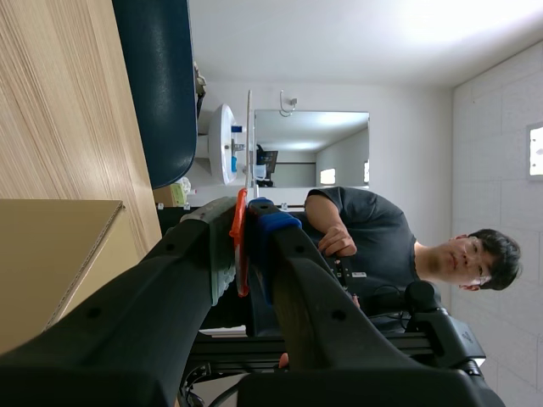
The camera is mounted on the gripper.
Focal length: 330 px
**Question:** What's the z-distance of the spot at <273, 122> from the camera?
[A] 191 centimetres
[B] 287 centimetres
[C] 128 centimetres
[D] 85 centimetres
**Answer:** [B]

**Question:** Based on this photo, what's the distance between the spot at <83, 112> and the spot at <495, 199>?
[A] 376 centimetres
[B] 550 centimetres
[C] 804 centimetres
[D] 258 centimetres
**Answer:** [D]

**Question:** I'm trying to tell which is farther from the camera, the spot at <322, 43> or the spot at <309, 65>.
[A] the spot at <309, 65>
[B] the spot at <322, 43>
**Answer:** [A]

